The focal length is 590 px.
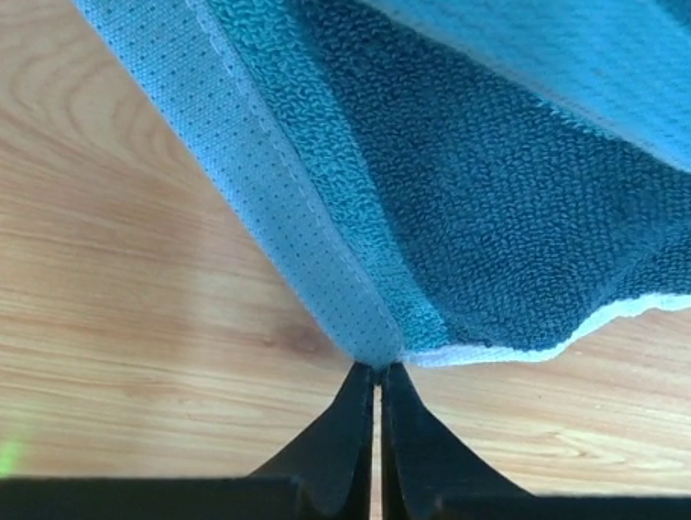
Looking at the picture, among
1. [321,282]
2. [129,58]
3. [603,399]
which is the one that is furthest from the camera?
[603,399]

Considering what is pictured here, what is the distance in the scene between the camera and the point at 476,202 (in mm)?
106

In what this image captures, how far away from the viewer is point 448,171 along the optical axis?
0.338 feet

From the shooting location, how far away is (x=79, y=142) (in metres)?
0.105

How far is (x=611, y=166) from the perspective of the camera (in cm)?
10.1

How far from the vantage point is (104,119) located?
10.2cm

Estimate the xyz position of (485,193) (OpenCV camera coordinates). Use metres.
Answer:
(0.025, -0.012, 0.105)

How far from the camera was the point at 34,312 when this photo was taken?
0.138 m

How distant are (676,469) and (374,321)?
13.0 cm

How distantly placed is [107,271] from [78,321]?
0.067 ft

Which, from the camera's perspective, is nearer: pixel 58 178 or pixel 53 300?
pixel 58 178

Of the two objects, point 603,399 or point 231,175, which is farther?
point 603,399

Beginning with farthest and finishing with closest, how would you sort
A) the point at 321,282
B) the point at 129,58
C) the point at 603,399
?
the point at 603,399, the point at 321,282, the point at 129,58

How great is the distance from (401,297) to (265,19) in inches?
2.33

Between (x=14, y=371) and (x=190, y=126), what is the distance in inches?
3.80

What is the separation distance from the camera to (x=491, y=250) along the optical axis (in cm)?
11.2

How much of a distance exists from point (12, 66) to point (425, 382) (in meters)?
0.111

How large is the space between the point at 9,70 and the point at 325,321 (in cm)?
7.1

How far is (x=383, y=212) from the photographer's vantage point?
0.111 m

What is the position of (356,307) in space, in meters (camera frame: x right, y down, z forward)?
(0.002, 0.010, 0.124)

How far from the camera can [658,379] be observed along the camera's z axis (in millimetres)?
149

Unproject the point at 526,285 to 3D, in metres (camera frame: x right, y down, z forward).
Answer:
(0.036, 0.005, 0.115)

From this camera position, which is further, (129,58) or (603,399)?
(603,399)
